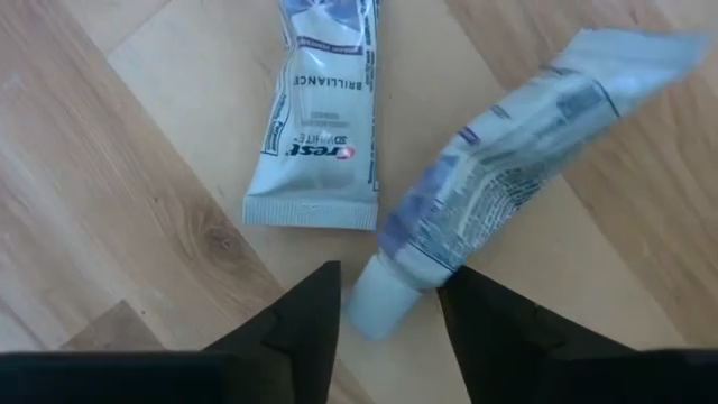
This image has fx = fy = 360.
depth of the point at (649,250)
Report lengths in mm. 103 mm
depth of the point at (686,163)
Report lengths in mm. 99 mm
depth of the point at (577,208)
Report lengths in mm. 102 mm
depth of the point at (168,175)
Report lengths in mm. 104 mm
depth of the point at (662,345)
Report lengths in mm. 106 mm
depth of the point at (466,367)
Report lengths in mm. 88 mm
